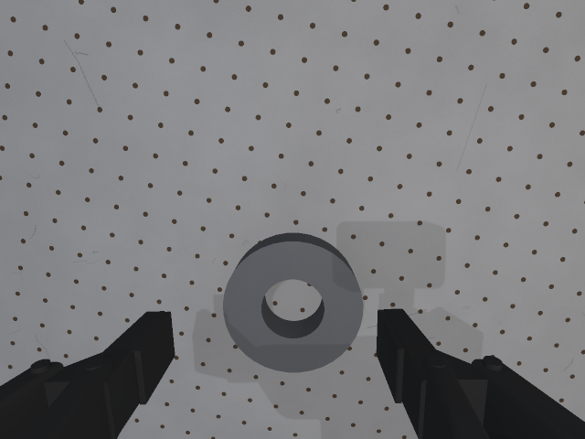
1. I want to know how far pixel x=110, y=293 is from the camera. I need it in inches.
Roughly 8 inches.
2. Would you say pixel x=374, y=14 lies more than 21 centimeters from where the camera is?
No.
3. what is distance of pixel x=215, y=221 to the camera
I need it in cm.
Roughly 18 centimeters.
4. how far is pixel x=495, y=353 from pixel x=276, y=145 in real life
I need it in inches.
Roughly 7 inches.
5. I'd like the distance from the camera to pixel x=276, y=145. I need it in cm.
Roughly 18 centimeters.
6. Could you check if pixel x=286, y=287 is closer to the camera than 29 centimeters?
Yes.
